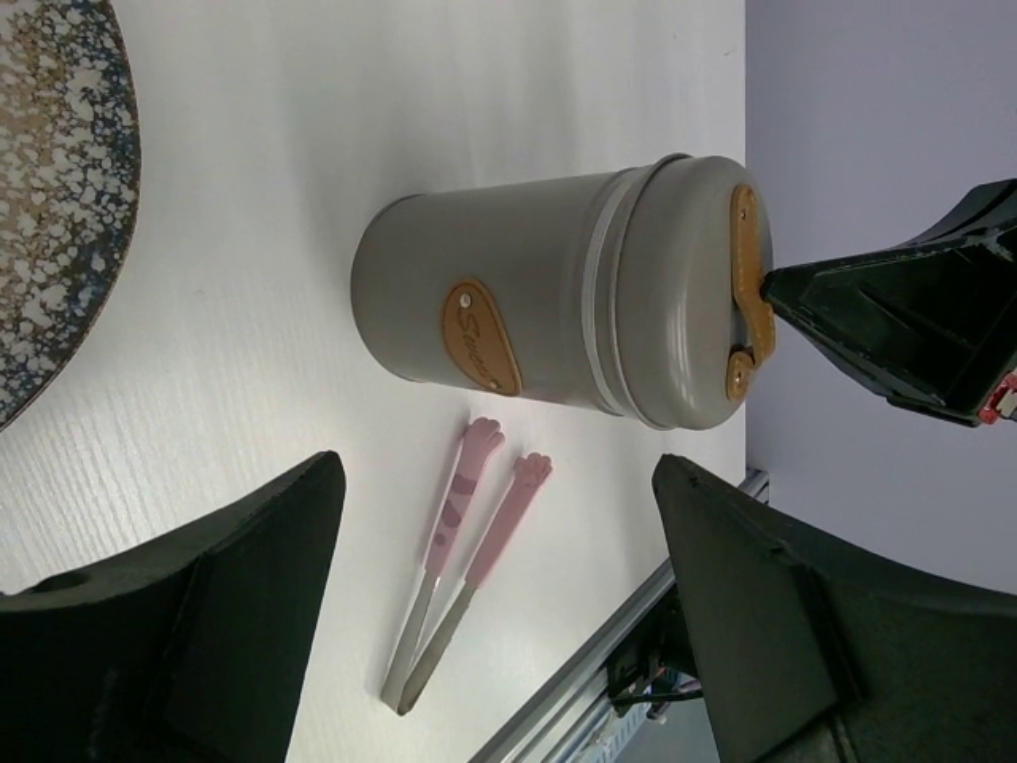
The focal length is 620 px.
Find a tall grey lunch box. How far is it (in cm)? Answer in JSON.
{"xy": [601, 293], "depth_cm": 21.8}
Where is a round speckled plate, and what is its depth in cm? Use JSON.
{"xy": [69, 110], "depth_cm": 20.9}
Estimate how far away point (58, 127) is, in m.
0.208
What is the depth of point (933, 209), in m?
0.642
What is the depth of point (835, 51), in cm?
65.3
